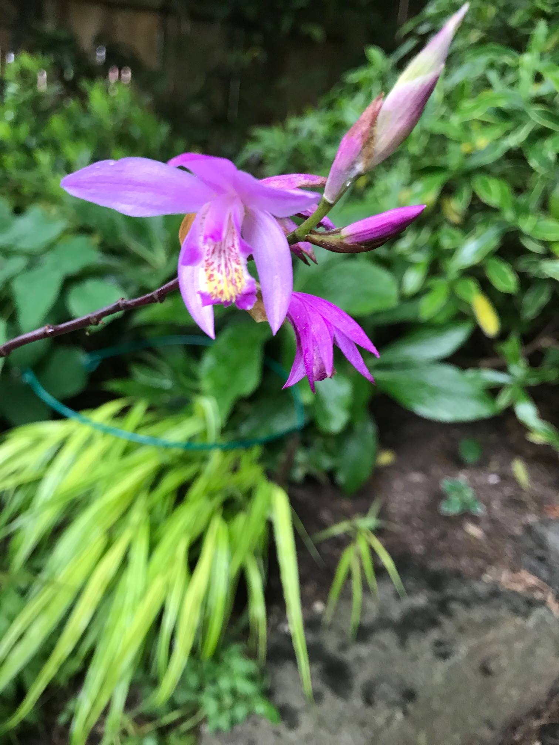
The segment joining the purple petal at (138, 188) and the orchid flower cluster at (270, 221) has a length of 0.025 metres.
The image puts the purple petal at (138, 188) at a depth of 0.097 metres.
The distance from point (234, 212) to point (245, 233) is 0.005 metres.
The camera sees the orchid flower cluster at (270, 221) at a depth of 0.101 metres.
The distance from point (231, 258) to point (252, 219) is 0.009 metres.
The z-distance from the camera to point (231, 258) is 0.102 metres.
